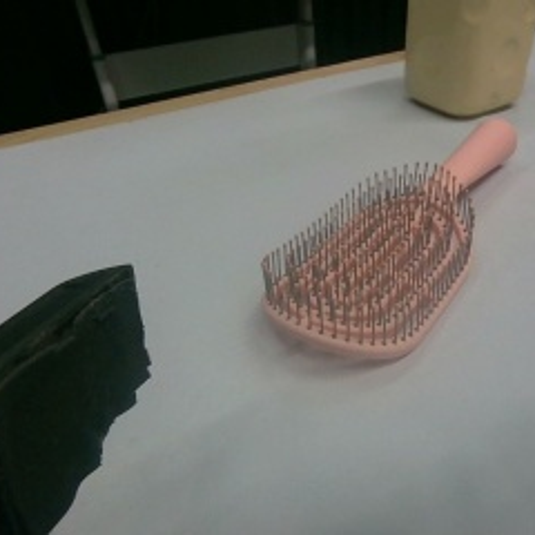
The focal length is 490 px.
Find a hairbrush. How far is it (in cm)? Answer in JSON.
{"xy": [364, 275], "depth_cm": 21.9}
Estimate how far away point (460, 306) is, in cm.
22.2
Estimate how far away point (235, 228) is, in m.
0.278
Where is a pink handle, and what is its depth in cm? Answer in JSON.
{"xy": [489, 143], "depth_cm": 30.1}
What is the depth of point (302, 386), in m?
0.187
